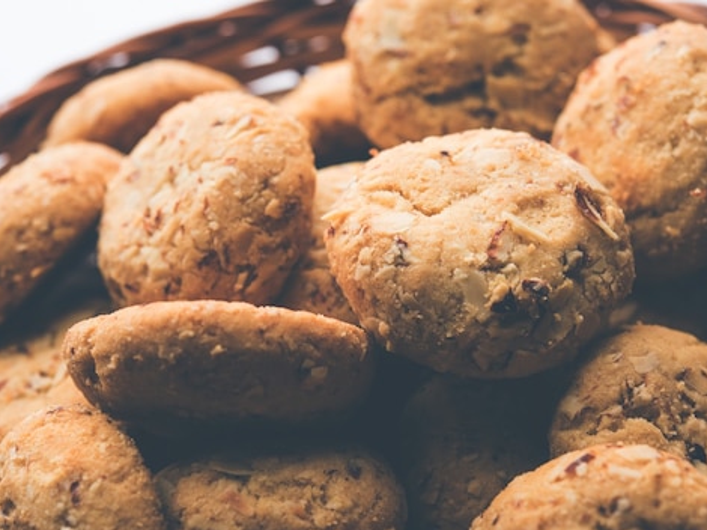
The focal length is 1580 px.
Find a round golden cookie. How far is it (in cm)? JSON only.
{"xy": [220, 366], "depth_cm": 27.4}
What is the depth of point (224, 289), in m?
0.32
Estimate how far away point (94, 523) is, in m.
0.28
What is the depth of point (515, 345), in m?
0.29
